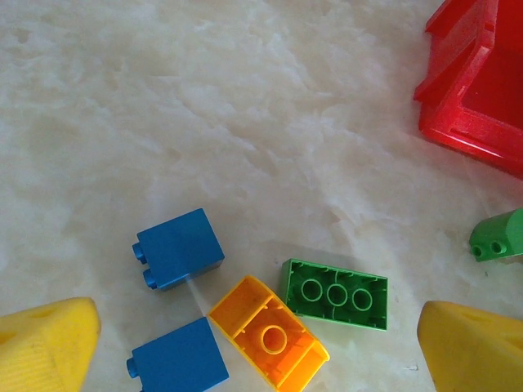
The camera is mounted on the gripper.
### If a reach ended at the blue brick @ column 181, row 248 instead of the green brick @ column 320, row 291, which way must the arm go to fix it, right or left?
right

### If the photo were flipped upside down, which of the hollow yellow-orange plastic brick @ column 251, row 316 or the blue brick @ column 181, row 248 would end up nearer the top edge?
the hollow yellow-orange plastic brick

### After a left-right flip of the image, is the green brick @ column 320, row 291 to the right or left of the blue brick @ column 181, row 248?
left

